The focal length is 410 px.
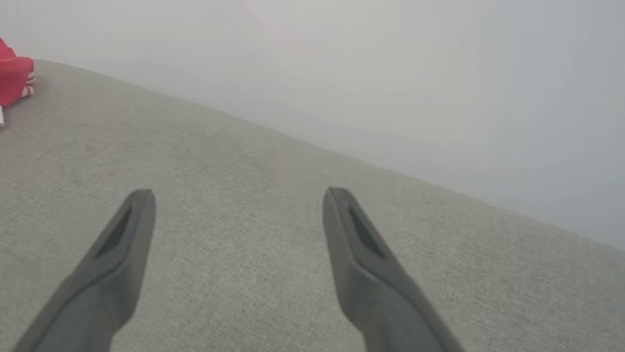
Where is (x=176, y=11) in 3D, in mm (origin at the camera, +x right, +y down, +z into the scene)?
(-185, -227, 529)

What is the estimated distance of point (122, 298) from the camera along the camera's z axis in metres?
0.078

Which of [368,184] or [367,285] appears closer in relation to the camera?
[367,285]

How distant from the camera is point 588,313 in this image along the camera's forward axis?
0.994ft

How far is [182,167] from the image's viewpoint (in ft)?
1.128

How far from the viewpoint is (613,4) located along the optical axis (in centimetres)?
39.7

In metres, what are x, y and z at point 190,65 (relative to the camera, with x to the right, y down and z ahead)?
(-0.177, -0.160, 0.574)

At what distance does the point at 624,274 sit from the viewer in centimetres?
34.2

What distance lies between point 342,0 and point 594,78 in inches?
10.07

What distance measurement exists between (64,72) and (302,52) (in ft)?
0.992

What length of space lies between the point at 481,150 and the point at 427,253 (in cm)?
25.0

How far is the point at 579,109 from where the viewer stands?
46.2cm

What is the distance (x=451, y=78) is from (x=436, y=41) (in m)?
0.046

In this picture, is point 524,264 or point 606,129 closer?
point 524,264

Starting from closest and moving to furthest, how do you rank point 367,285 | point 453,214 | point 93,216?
point 367,285 < point 93,216 < point 453,214

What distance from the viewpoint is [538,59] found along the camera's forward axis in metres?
0.445

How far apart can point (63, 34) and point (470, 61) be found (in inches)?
23.77

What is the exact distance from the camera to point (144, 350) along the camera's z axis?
22.3 centimetres

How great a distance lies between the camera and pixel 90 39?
0.601m

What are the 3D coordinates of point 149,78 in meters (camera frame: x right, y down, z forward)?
(-0.255, -0.152, 0.608)

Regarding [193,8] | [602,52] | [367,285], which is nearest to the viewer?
[367,285]

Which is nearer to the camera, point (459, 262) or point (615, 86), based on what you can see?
point (459, 262)

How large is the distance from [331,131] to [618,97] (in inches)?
11.52
